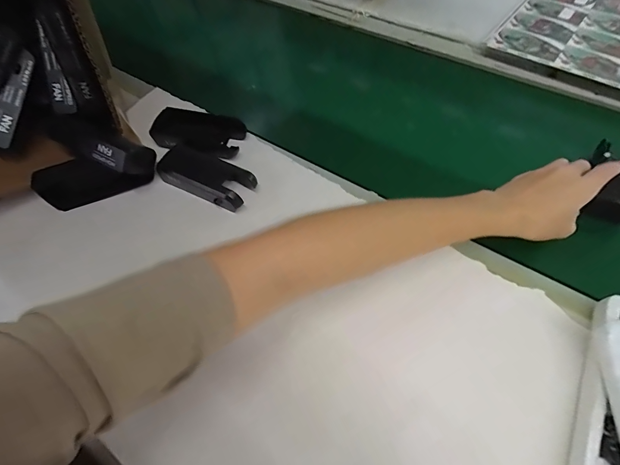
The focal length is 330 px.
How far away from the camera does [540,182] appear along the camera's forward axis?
0.985ft

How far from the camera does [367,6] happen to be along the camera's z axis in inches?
23.09

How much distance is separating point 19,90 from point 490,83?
1.892ft

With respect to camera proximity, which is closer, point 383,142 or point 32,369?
point 32,369

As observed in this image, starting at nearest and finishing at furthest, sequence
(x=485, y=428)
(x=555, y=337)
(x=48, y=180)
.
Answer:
(x=485, y=428)
(x=555, y=337)
(x=48, y=180)

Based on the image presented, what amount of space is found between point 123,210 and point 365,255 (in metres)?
0.31

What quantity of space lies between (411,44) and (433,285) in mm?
428

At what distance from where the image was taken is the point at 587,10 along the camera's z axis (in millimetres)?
549

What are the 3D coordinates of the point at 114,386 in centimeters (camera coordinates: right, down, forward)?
(-9.6, 7.6, 16.3)

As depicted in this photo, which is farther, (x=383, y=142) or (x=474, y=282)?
(x=383, y=142)

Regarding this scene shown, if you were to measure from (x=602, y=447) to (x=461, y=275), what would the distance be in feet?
0.47

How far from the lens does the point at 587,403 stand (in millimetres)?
241

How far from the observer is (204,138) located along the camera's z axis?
415 millimetres

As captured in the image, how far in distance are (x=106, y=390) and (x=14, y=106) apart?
363 millimetres

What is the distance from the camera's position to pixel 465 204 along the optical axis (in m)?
0.28

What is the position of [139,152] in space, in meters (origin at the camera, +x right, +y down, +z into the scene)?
(-0.181, -0.085, 0.353)

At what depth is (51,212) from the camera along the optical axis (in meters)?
0.38

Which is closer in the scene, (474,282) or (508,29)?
(474,282)

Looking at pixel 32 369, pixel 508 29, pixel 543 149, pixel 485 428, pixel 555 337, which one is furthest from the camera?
pixel 508 29

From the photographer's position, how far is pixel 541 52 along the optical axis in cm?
48.4

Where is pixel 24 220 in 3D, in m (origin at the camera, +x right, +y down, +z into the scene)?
(-0.326, -0.014, 0.379)

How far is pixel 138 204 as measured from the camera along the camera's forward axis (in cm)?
39.7

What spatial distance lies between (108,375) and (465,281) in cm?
26.6
